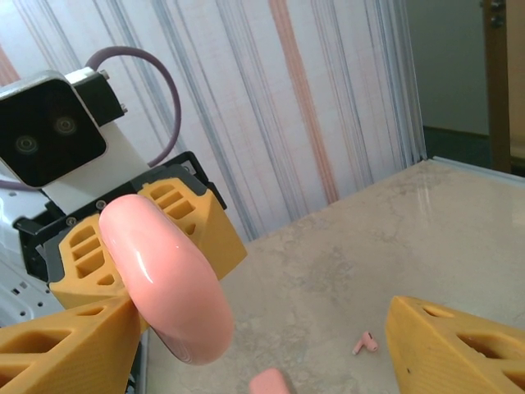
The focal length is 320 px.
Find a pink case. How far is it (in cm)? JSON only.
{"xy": [170, 281], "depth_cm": 8.0}
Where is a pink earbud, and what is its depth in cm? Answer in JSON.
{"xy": [367, 341], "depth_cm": 39.6}
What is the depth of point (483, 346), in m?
0.072
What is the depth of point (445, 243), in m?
0.514
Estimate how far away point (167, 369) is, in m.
0.477
